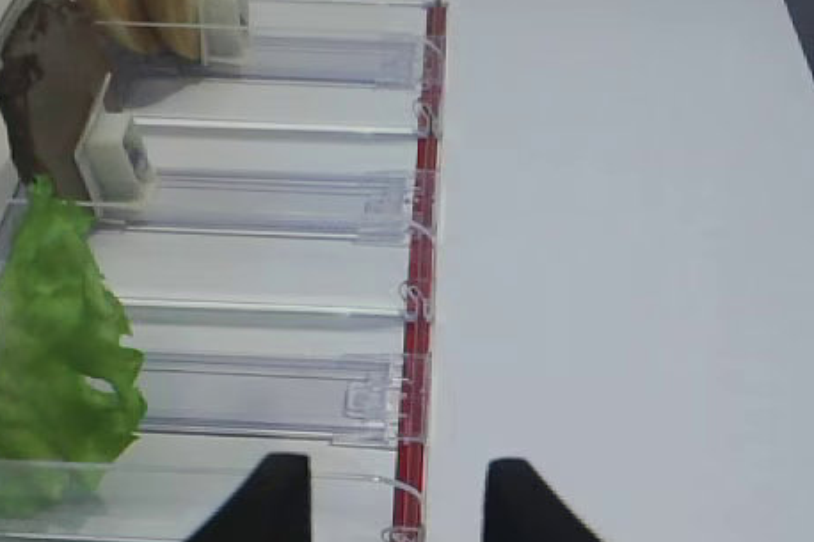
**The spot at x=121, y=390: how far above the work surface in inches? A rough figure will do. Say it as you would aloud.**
two inches

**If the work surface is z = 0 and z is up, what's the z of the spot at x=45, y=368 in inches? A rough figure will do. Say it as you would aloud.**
two inches

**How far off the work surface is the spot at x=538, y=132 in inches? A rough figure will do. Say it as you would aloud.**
zero inches

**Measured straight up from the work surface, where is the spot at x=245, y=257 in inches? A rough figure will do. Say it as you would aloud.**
zero inches

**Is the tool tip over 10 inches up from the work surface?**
no

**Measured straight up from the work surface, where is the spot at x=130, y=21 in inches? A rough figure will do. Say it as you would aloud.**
two inches

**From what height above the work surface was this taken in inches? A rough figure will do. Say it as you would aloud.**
eleven inches

